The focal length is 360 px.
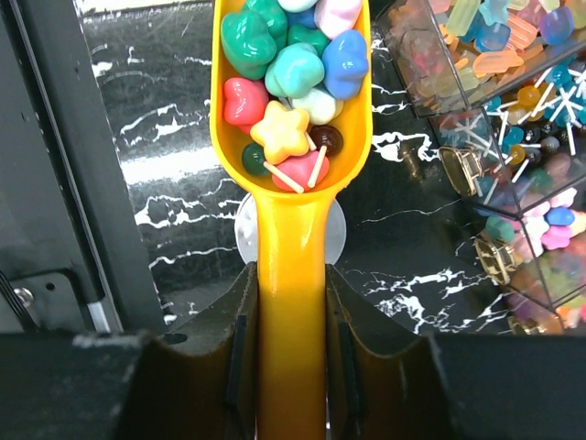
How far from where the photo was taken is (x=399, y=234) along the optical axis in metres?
0.297

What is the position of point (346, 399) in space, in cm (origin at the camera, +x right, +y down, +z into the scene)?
(1.0, 3.4, 7.0)

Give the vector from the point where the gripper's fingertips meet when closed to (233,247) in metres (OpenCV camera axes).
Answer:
(-0.048, -0.001, 0.133)

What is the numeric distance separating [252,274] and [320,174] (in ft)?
0.145

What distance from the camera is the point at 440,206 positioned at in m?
0.296

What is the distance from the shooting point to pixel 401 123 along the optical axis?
27.5cm

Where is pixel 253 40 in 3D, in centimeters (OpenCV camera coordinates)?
(-1.5, -6.3, 12.4)

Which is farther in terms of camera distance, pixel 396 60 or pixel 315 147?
pixel 396 60

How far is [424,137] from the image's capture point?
0.921ft

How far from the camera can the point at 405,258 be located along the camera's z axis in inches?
11.93

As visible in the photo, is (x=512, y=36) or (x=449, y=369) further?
(x=512, y=36)

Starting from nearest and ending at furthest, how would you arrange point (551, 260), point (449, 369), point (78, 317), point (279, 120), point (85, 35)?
point (449, 369) → point (279, 120) → point (85, 35) → point (78, 317) → point (551, 260)

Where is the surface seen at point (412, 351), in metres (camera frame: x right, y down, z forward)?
(0.013, 0.015, 0.041)

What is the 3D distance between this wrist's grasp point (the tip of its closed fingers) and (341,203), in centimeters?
14.5

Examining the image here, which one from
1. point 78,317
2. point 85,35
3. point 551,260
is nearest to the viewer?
point 85,35

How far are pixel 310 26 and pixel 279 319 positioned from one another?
110mm

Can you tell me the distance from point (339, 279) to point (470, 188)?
16.6cm

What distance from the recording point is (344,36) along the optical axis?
12.8cm

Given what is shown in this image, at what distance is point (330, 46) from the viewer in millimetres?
131

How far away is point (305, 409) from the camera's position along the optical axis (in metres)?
0.109

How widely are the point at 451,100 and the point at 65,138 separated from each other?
263 millimetres

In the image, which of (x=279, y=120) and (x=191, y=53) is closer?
(x=279, y=120)

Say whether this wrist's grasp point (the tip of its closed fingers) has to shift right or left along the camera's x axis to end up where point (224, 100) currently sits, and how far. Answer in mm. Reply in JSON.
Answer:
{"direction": "left", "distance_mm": 25}

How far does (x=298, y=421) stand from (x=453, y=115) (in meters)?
0.216

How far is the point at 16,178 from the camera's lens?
248 millimetres

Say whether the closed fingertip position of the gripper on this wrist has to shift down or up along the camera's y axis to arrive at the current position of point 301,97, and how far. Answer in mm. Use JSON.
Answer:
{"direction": "up", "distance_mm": 67}

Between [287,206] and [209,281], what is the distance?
189 mm
